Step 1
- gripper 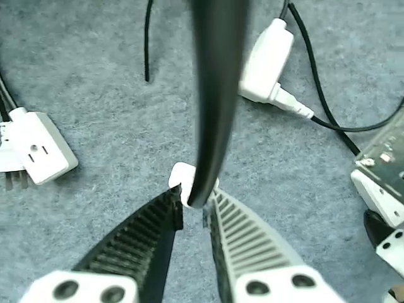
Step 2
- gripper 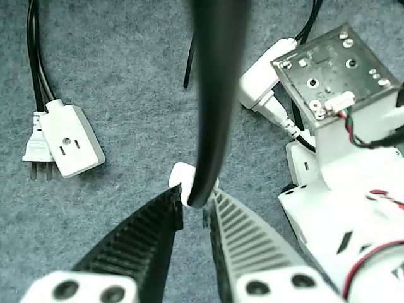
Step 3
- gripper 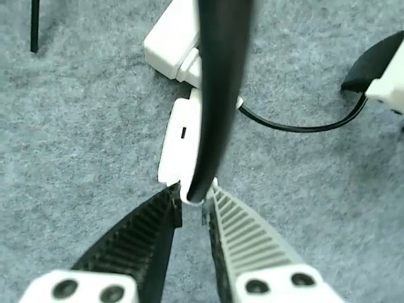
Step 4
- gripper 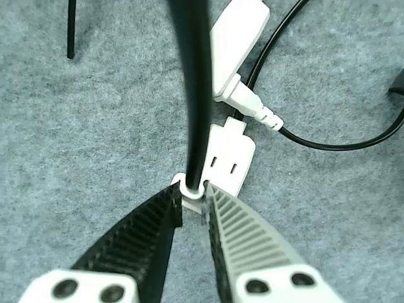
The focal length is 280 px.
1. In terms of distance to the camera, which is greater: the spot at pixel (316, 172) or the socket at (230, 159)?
The spot at pixel (316, 172)
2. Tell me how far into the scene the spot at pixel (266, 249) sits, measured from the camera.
~9.0 cm
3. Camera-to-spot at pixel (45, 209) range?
~17.3 cm
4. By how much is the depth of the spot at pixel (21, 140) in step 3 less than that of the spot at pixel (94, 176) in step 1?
6.6 cm
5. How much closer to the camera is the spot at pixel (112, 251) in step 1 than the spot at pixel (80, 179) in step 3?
8.3 cm
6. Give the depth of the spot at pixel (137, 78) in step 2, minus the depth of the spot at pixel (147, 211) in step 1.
11.1 cm
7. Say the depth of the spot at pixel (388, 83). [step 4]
~17.0 cm
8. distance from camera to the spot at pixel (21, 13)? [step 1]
~21.2 cm
